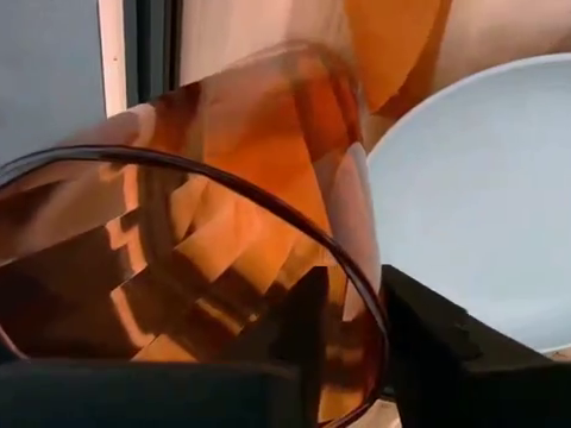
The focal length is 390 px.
point-to-point distance the spot at (387, 143)–the plate near (531, 192) = 93mm
viewer distance to the plate near (531, 192) = 205mm
depth to the spot at (387, 143) = 188mm
distance from camera to the spot at (198, 77) = 213mm
the spot at (143, 70)-the spot at (179, 371) closer to camera = the spot at (179, 371)
